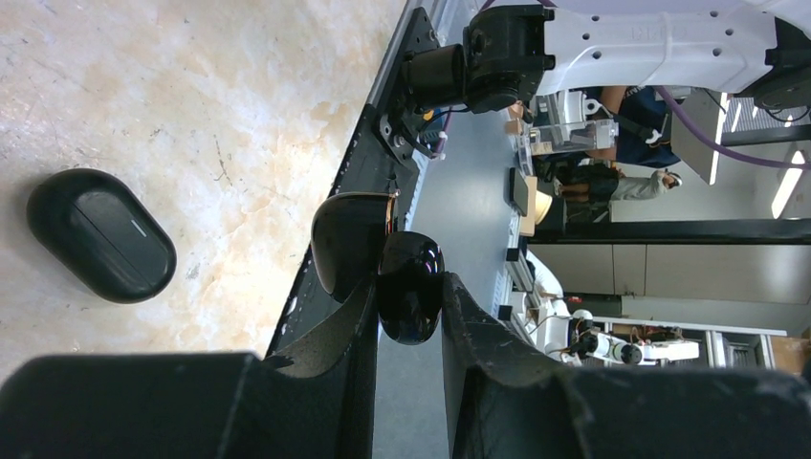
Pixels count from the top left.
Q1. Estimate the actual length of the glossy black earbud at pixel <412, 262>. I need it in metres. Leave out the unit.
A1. 0.037

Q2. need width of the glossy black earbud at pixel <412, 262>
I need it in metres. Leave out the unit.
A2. 0.021

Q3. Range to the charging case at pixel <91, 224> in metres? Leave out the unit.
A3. 0.170

